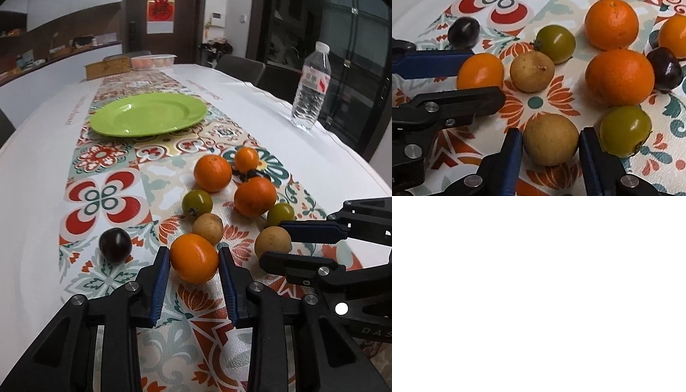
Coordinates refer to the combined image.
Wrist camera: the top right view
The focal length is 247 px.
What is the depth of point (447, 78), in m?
0.18
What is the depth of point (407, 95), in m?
0.17
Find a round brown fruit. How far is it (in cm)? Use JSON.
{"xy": [550, 141], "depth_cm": 10.6}
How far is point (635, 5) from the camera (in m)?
0.21
